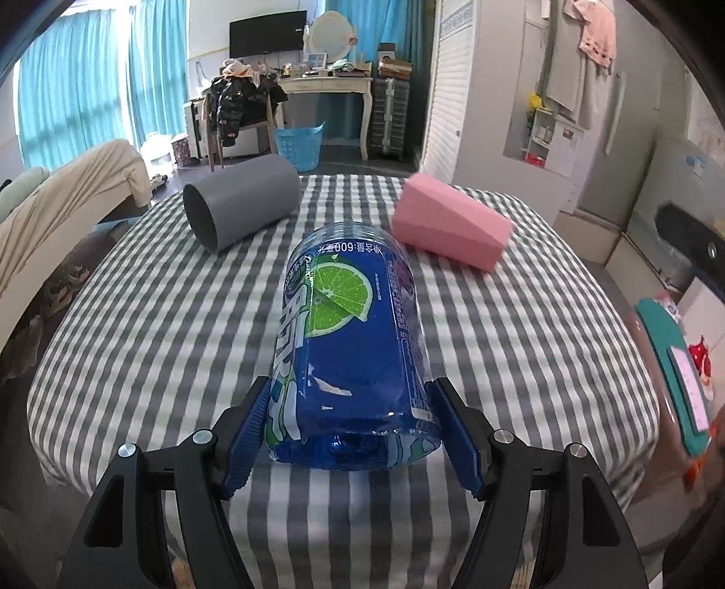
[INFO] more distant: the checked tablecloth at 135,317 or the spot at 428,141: the spot at 428,141
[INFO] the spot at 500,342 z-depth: 18 cm
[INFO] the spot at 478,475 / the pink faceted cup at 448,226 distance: 19 cm
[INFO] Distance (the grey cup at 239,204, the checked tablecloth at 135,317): 13 cm
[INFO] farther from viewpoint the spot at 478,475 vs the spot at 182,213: the spot at 182,213
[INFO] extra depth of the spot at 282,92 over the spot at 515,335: 127 cm
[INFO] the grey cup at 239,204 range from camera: 21 cm
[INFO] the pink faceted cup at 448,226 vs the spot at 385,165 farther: the spot at 385,165
